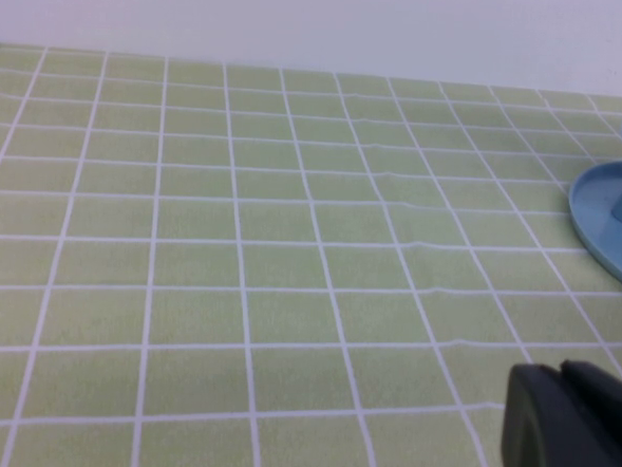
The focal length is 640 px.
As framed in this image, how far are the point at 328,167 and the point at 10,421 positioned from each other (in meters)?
0.282

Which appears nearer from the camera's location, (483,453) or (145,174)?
(483,453)

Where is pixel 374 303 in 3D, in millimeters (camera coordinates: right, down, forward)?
(37, 41, 369)

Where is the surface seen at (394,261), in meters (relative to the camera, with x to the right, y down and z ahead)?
(0.052, 0.018, 0.402)

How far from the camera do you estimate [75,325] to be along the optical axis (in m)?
0.328

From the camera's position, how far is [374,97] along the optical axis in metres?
0.593

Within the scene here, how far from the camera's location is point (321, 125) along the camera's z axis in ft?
1.766

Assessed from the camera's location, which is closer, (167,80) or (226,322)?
(226,322)

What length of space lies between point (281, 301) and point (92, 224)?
130mm

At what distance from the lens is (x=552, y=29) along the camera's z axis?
25.25 inches

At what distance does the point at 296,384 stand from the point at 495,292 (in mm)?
147

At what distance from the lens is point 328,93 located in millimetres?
589

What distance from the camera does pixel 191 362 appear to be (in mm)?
317

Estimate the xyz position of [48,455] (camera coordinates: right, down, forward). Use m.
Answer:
(-0.110, 0.093, 0.269)

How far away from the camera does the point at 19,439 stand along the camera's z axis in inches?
10.76

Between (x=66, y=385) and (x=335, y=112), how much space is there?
0.342m

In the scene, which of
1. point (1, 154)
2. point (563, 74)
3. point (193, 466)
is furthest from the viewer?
point (563, 74)

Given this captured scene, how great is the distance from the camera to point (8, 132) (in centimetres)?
46.8

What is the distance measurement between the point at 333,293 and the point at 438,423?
0.323 feet

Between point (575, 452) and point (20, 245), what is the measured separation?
352 millimetres

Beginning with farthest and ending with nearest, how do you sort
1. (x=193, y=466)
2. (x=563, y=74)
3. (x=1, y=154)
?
(x=563, y=74), (x=1, y=154), (x=193, y=466)

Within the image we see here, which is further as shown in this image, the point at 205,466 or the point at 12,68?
the point at 12,68

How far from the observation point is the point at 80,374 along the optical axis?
0.304 metres
